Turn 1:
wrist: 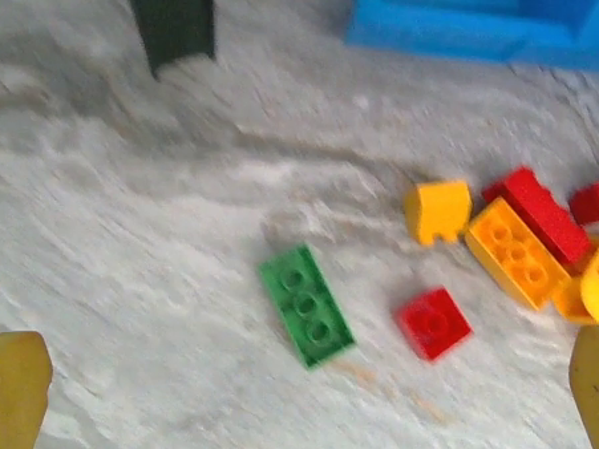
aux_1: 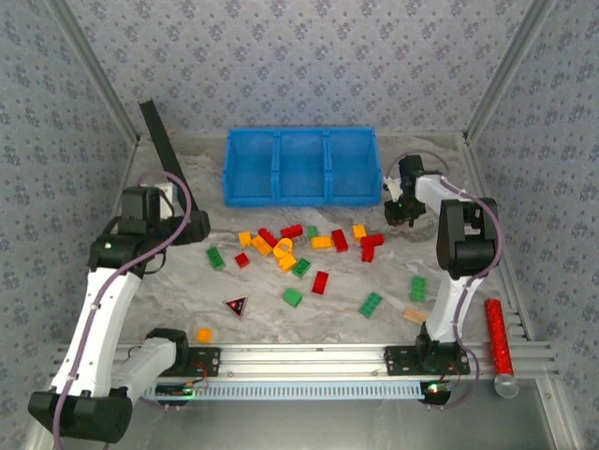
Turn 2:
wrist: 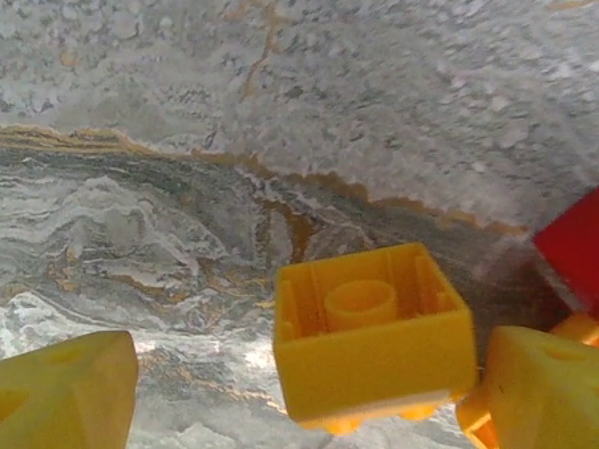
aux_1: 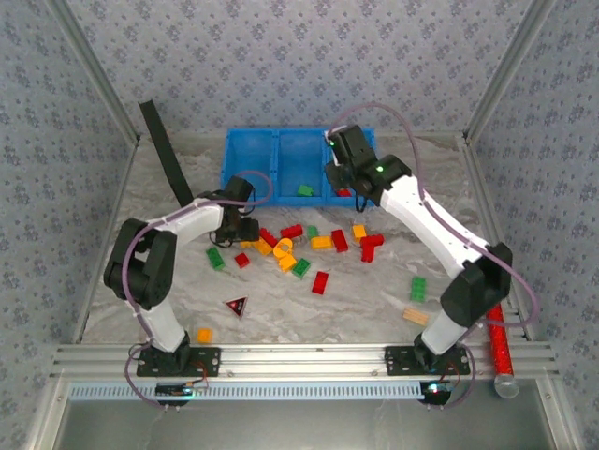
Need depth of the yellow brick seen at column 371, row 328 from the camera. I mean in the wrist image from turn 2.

8.3 cm

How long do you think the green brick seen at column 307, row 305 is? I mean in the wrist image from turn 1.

6.3 cm

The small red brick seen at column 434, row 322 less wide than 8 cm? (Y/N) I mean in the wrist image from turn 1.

Y

